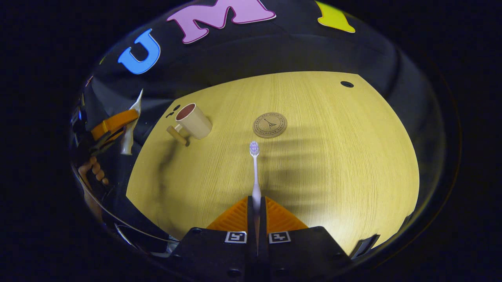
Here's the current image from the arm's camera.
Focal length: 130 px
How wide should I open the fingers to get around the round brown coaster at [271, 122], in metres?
0.091 m
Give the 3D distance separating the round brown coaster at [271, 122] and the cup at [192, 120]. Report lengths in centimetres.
21.7 cm
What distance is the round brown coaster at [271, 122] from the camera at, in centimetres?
33.3 cm
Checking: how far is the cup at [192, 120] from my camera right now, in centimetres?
32.0 cm
